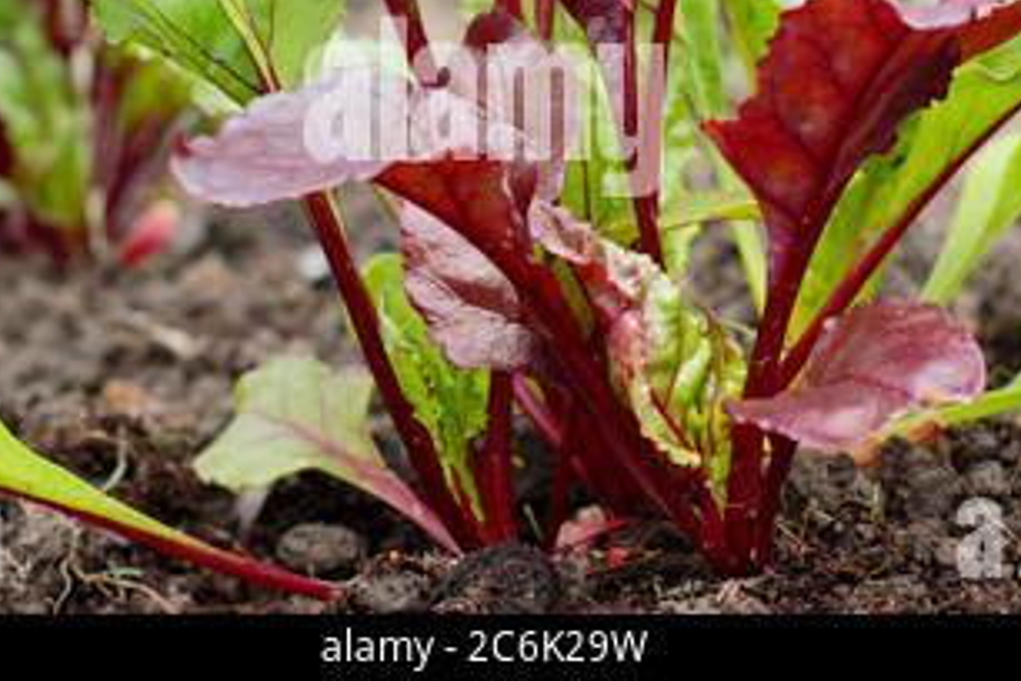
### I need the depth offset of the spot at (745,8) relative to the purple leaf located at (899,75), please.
0.09 m

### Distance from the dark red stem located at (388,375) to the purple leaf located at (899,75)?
0.11 m

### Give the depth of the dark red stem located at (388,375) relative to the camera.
0.57 m

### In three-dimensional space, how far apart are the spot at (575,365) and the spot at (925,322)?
0.06 m

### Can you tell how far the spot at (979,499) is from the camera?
0.58 m

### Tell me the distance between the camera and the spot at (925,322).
0.52 m

